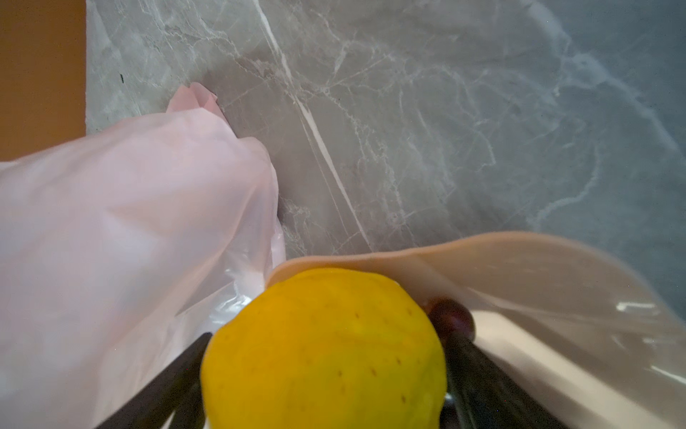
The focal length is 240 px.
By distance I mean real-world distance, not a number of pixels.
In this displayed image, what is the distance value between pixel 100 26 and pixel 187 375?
0.464 m

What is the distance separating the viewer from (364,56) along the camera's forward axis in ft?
0.502

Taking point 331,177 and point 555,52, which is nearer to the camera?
point 555,52

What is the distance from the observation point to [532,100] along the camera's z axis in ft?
0.379

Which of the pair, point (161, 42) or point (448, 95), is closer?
point (448, 95)

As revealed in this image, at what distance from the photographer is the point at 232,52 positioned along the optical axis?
20.9 cm

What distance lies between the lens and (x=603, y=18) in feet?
0.336

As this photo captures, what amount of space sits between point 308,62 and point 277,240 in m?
0.127

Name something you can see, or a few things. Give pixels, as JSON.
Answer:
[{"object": "lemon", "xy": [322, 370]}]

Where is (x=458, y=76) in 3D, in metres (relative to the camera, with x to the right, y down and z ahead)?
(0.067, -0.066, 0.129)

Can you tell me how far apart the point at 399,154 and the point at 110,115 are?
40.2 cm

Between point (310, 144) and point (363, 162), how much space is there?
0.044 meters

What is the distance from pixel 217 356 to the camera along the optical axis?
0.064 m

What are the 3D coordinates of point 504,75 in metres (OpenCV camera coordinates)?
(0.085, -0.062, 0.120)

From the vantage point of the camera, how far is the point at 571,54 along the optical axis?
0.354ft

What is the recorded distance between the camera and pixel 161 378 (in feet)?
0.230

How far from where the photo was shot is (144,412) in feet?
0.197

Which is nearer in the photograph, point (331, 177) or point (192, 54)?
point (331, 177)
